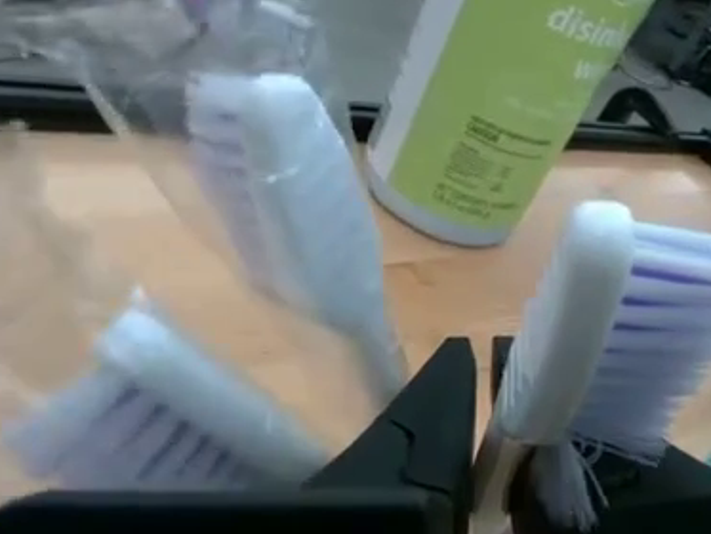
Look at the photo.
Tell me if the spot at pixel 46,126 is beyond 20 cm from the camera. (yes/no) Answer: yes
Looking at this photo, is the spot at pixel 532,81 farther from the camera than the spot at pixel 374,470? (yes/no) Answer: yes
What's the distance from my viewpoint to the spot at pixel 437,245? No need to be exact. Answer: It's about 36 cm away.
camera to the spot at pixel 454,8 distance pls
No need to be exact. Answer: Close to 29 cm.
